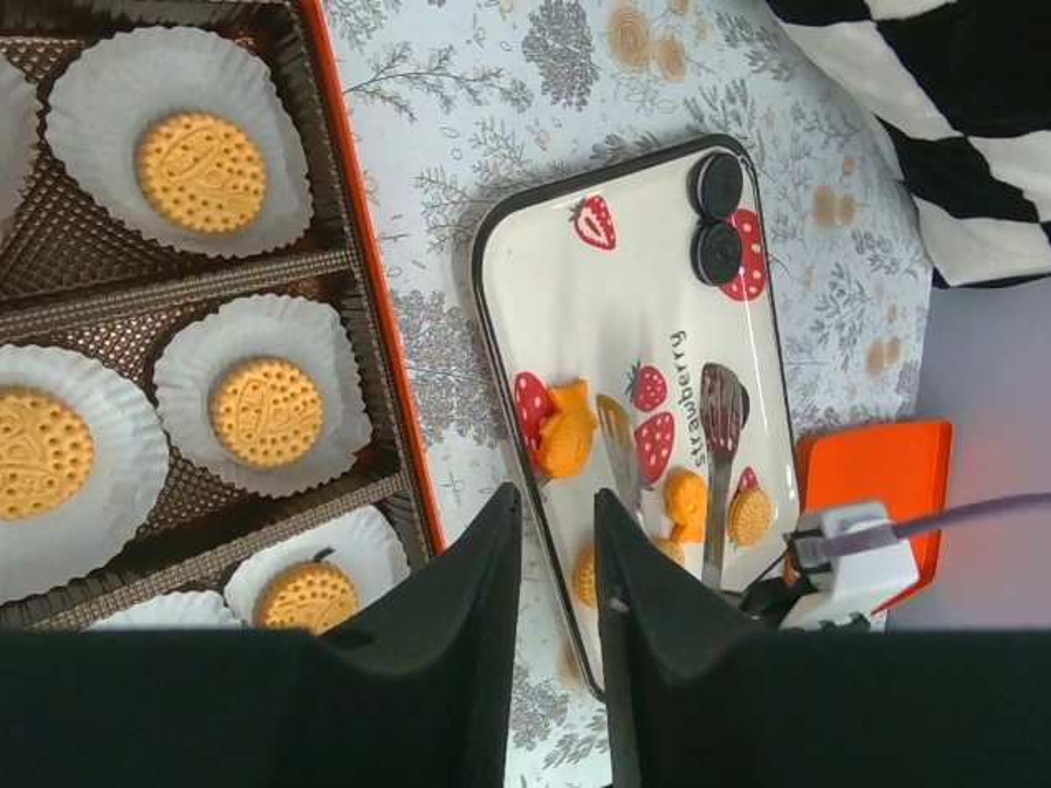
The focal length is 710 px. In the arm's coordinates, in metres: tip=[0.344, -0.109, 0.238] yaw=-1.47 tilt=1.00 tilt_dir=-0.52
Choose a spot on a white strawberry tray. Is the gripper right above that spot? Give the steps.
White strawberry tray: at (603, 313)
Going straight down, the gripper lands at: (232, 404)
Gap right in the picture ≈ 0.233 m
Gap up in the picture ≈ 0.041 m
Picture right, in the arm's axes = (cos(yaw), sin(yaw)) = (cos(-1.47), sin(-1.47)) = (0.101, -0.995)
Picture up, in the arm's axes = (-sin(yaw), cos(yaw)) = (0.995, 0.101)
Move = gap right × picture right + gap up × picture up = 0.233 × (0.101, -0.995) + 0.041 × (0.995, 0.101) = (0.064, -0.228) m
Goal = tip + move = (0.344, -0.109) + (0.064, -0.228) = (0.408, -0.337) m
Length of the move = √(0.064² + (-0.228)²) = 0.237 m
Lined up (within 0.02 m)? 0.237 ≥ 0.02, so no
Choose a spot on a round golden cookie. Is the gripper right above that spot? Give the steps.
Round golden cookie: at (12, 442)
Going straight down, the gripper lands at: (232, 404)
Gap right in the picture ≈ -0.076 m
Gap up in the picture ≈ -0.008 m
Picture right, in the arm's axes = (cos(yaw), sin(yaw)) = (cos(-1.47), sin(-1.47)) = (0.101, -0.995)
Picture up, in the arm's axes = (-sin(yaw), cos(yaw)) = (0.995, 0.101)
Move = gap right × picture right + gap up × picture up = -0.076 × (0.101, -0.995) + (-0.008) × (0.995, 0.101) = (-0.016, 0.075) m
Goal = tip + move = (0.344, -0.109) + (-0.016, 0.075) = (0.328, -0.034) m
Length of the move = √((-0.016)² + 0.075²) = 0.077 m
Lined up (within 0.02 m)? 0.077 ≥ 0.02, so no
